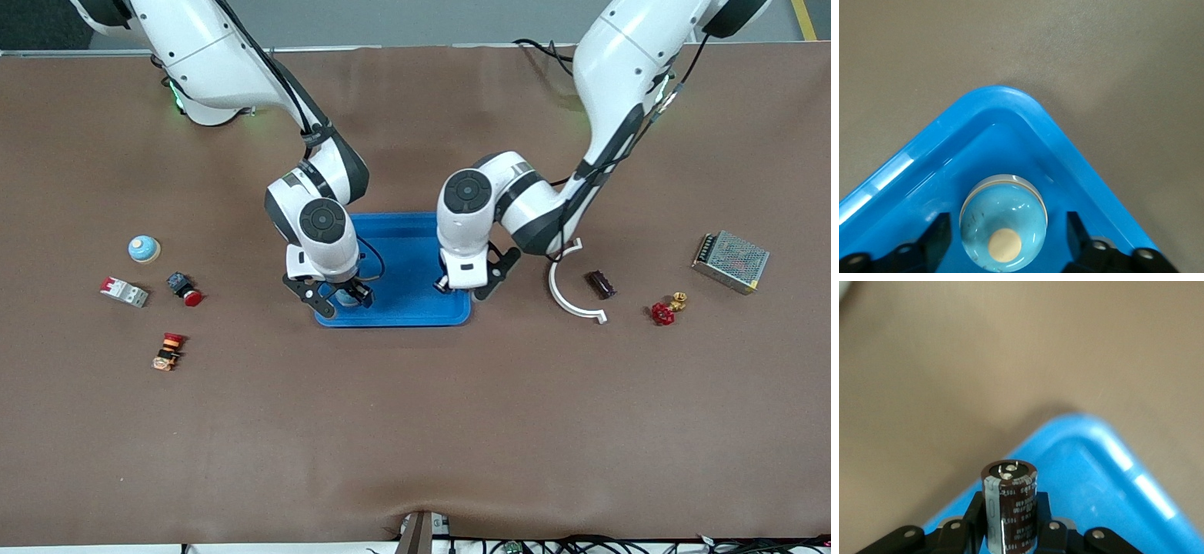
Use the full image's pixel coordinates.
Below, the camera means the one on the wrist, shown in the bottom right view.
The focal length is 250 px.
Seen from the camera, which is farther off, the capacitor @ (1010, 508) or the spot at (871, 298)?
the spot at (871, 298)
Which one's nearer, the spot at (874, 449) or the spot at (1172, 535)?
the spot at (1172, 535)
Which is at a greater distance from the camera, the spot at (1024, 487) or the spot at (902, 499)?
the spot at (902, 499)
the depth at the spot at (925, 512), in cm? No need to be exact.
22 cm
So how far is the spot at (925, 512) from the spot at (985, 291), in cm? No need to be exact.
19 cm
